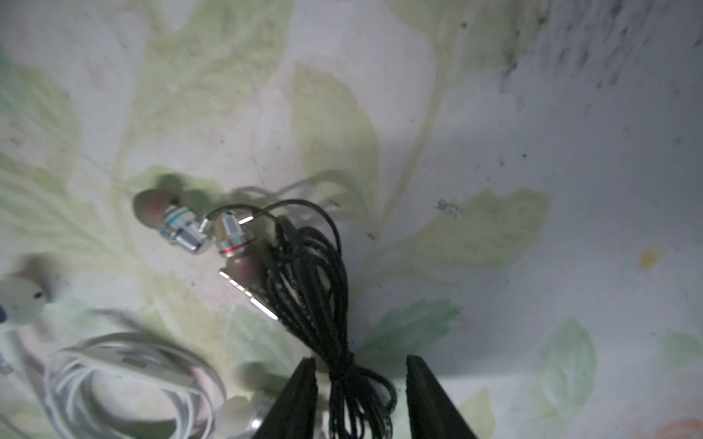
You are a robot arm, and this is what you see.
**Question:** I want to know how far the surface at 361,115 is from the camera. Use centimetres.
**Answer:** 8.0 centimeters

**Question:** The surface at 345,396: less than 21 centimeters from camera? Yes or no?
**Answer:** Yes

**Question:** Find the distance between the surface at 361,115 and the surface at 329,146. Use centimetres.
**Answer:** 1.4 centimeters

